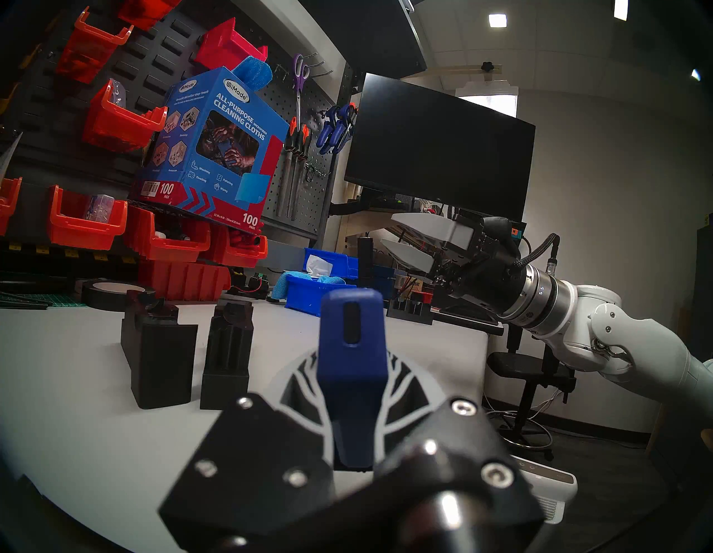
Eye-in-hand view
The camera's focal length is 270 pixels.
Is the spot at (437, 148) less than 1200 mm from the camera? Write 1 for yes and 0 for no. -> 1
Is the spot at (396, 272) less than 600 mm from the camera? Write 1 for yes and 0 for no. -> 0
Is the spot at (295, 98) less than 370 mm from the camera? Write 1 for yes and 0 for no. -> 0
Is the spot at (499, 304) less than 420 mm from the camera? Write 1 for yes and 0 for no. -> 1
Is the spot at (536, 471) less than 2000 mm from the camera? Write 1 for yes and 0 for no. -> 1
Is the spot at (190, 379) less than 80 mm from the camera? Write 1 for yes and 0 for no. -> 0
